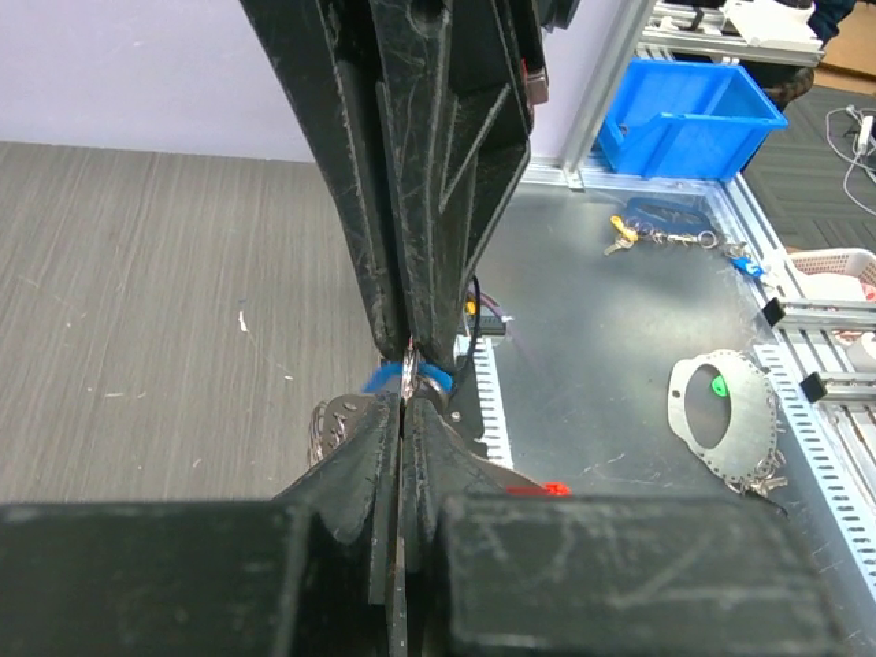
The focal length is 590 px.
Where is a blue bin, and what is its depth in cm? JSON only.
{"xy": [691, 119], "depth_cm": 82.5}
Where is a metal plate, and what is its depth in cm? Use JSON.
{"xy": [735, 457], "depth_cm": 62.6}
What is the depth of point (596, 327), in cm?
71.6
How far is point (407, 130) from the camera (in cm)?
13.4
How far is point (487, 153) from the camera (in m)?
0.175
